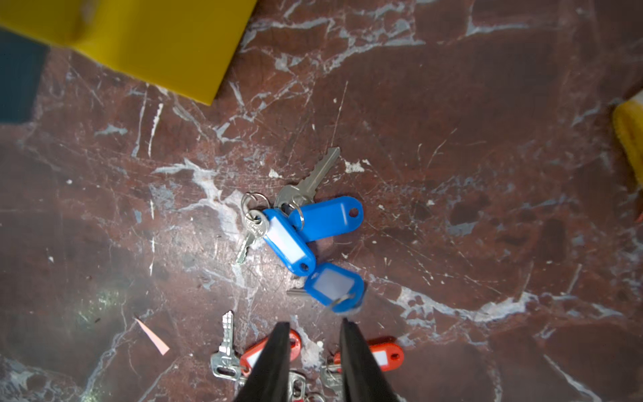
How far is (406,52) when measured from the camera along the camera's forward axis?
0.126m

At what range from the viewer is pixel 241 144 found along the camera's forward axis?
0.459 ft

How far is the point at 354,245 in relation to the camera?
148 mm

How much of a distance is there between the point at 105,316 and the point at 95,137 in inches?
4.84

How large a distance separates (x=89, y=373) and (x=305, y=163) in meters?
0.235

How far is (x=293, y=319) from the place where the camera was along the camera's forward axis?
0.529 ft

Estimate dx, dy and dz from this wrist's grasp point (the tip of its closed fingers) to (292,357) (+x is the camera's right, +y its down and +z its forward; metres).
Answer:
(-0.017, 0.055, 0.070)

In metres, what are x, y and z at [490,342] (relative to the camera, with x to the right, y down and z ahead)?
(0.122, 0.090, 0.156)

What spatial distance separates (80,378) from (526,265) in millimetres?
342

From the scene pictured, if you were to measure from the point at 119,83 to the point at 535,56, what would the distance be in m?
0.239

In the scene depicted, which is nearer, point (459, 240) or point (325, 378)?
point (459, 240)

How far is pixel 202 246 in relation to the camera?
0.507 feet

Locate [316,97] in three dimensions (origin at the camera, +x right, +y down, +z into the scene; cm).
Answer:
(0.1, -5.7, 13.3)

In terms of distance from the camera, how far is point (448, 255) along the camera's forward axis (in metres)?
0.146

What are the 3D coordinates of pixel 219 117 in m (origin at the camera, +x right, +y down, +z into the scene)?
(-0.058, -0.049, 0.137)

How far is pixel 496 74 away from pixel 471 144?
0.119 ft

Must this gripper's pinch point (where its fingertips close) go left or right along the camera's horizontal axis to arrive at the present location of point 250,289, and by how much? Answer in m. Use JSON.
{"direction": "left", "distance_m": 0.046}

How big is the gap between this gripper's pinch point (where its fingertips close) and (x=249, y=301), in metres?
0.082

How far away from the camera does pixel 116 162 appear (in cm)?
14.6

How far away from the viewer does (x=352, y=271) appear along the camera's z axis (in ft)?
0.498

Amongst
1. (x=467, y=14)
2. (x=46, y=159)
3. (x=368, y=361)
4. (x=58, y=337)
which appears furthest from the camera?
(x=58, y=337)

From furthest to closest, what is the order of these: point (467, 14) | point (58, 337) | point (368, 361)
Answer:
point (58, 337) > point (467, 14) > point (368, 361)

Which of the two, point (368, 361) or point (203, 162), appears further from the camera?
point (203, 162)

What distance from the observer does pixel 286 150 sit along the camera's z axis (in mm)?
139

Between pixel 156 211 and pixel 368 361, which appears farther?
pixel 156 211

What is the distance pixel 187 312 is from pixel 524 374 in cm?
24.5

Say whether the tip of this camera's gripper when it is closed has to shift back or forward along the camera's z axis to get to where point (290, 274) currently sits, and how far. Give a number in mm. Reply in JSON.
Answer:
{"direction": "forward", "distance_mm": 60}
